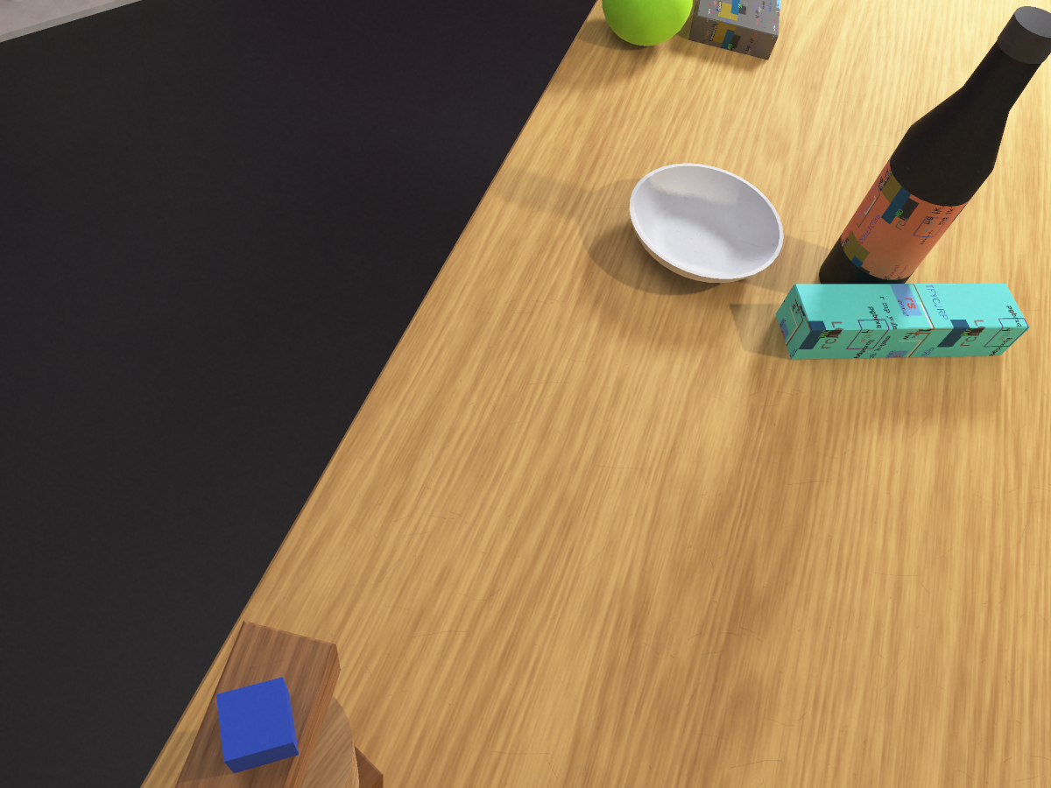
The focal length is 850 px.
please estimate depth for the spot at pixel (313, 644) 299 millimetres, roughly.
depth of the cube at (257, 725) Maybe 264 millimetres.
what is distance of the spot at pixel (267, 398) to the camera The depth is 1613 millimetres.
